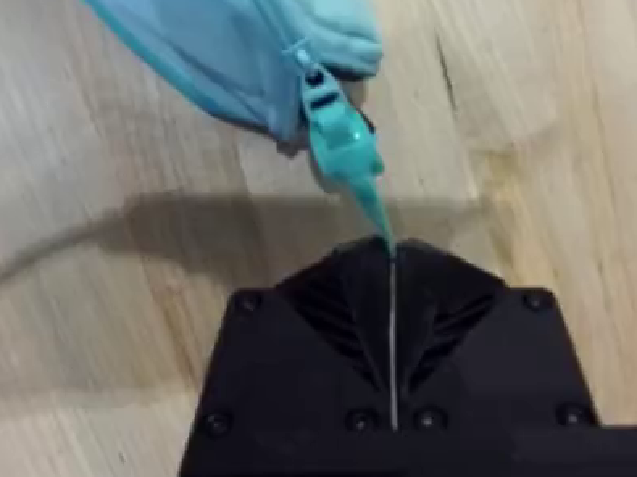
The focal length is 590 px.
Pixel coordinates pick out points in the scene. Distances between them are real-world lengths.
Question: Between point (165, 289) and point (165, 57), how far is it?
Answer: That's roughly 0.088 m.

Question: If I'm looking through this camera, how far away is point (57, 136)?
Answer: The depth is 0.223 m.

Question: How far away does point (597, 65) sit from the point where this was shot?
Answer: Somewhere near 0.245 m.

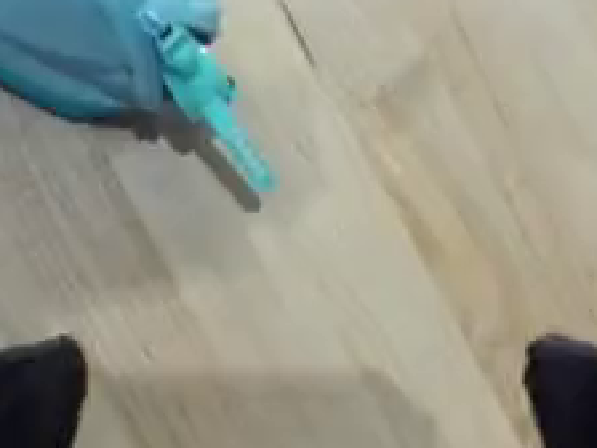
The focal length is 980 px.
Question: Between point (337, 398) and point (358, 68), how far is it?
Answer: That's roughly 0.133 m.

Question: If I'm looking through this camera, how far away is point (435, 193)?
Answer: The depth is 0.403 m.

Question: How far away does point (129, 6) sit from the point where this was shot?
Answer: Somewhere near 0.302 m.

